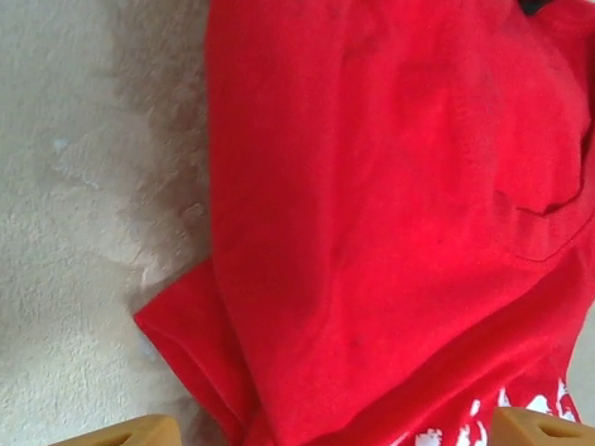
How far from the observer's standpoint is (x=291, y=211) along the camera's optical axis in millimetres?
117

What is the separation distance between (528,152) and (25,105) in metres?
0.183

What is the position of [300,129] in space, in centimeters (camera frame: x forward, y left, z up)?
(11.5, -0.1, 2.1)

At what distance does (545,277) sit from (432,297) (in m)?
0.095

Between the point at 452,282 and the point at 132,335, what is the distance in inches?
4.16

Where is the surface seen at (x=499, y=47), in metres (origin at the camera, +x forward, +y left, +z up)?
(0.184, -0.076, 0.066)

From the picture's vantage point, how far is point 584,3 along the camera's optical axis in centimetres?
23.9

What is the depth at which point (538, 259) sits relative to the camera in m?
0.215

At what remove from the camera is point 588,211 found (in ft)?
0.813

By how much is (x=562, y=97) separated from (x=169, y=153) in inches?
7.11

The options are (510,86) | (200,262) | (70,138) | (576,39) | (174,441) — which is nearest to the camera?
(174,441)

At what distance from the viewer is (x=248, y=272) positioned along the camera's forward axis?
119 mm

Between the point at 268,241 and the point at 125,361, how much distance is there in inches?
1.89

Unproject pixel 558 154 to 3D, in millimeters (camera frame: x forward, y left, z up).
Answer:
(222, -121, 32)

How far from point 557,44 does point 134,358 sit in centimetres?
24.3

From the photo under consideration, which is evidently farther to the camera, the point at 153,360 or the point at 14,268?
the point at 153,360

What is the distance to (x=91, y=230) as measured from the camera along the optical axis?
0.119 metres

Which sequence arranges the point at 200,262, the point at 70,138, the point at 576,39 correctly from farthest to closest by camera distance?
the point at 576,39
the point at 200,262
the point at 70,138

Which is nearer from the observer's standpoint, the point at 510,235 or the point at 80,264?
the point at 80,264

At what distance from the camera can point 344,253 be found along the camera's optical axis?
0.435 ft

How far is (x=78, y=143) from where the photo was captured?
0.116m

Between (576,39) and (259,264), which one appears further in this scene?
(576,39)

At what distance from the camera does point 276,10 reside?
110 mm
